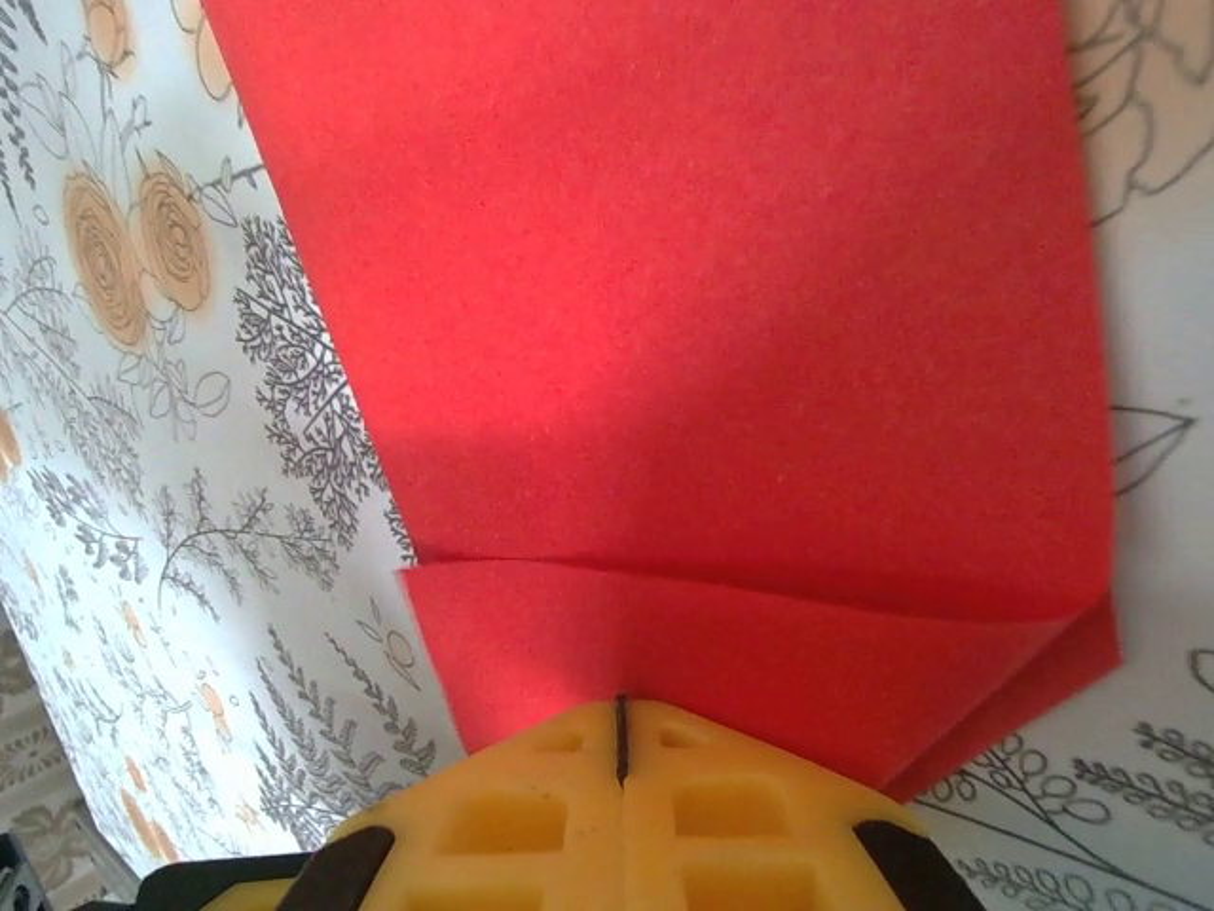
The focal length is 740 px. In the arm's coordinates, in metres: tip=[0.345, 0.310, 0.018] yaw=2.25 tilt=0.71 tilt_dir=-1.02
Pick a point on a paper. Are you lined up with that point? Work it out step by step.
Paper: at (721, 646)
Where the gripper would land if lowered vertically: (647, 715)
Error right in the picture ~ 0.012 m
Error up in the picture ~ 0.016 m
Picture right, in the arm's axes = (cos(yaw), sin(yaw)) = (cos(2.25), sin(2.25)) = (-0.628, 0.778)
Picture up, in the arm's axes = (-sin(yaw), cos(yaw)) = (-0.778, -0.628)
Move = error right * picture right + error up * picture up = 0.012 * (-0.628, 0.778) + 0.016 * (-0.778, -0.628) = (-0.020, -0.001) m
Goal = tip + move = (0.345, 0.310) + (-0.020, -0.001) = (0.325, 0.309) m
Distance to move = sqrt((-0.020)**2 + (-0.001)**2) = 0.02002 m
Lined up (within 0.02 m)? 0.02002 >= 0.02, so no
